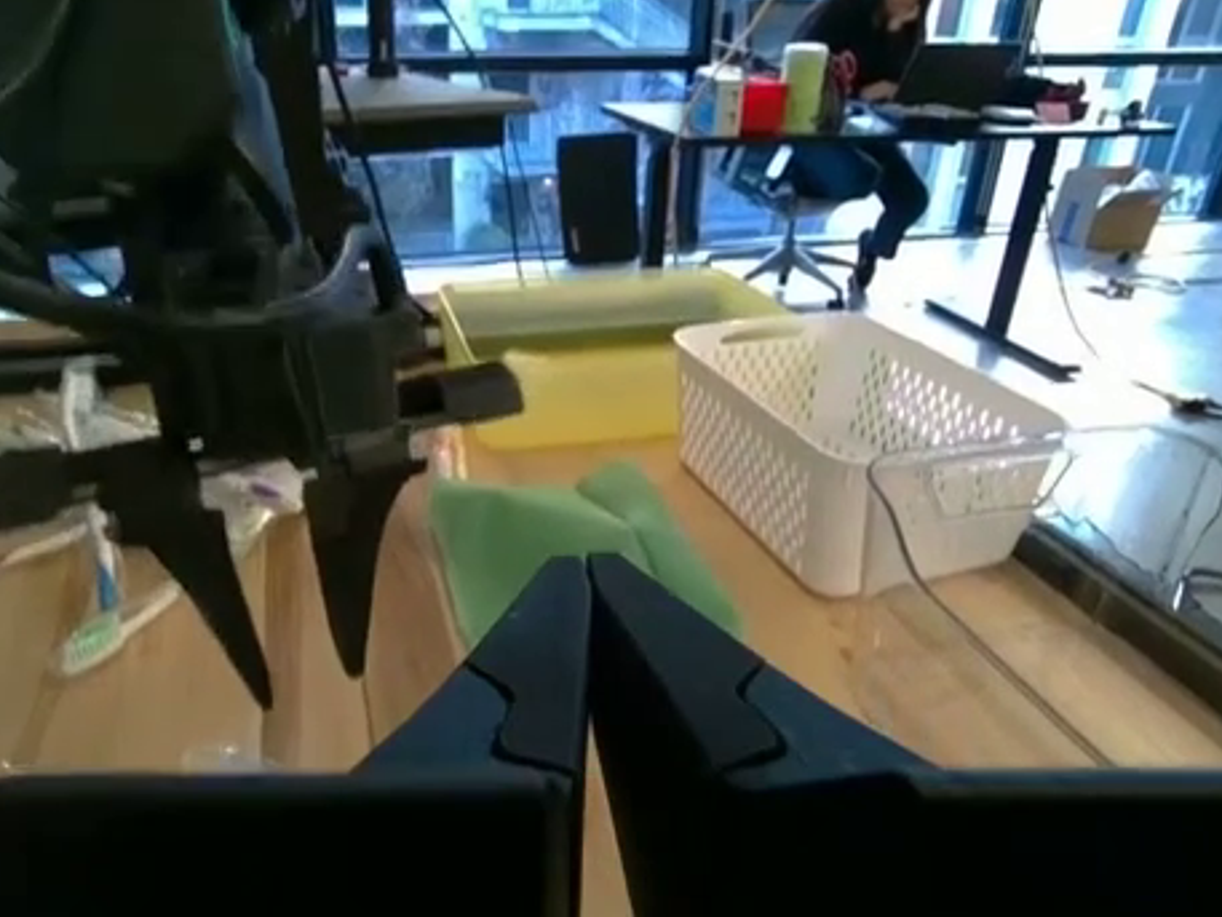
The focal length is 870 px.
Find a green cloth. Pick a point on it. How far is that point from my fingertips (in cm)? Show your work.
Where the fingertips would meet: pixel (599, 585), depth ≈ 10.9 cm
Green cloth: pixel (506, 528), depth ≈ 46.6 cm
Ahead = object depth - fingertip depth = 46.6 - 10.9 = 35.7 cm
Right of the fingertips ≈ -1.5 cm
Down from the fingertips ≈ 3.0 cm
Straight-line distance = √(ahead² + right² + down²) = √(35.7² + (-1.5)² + 3.0²) = 35.9 cm
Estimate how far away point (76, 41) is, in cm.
17.4
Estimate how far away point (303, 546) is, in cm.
48.1
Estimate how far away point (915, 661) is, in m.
0.403
